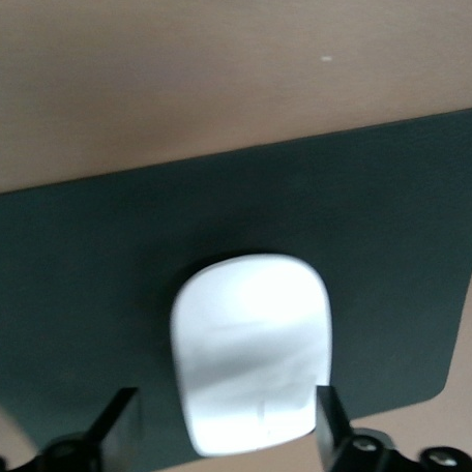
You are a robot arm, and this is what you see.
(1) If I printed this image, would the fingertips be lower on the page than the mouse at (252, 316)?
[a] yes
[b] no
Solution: a
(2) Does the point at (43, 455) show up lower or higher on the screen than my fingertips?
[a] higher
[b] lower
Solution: b
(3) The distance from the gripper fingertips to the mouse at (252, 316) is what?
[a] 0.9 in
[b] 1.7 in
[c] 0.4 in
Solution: b
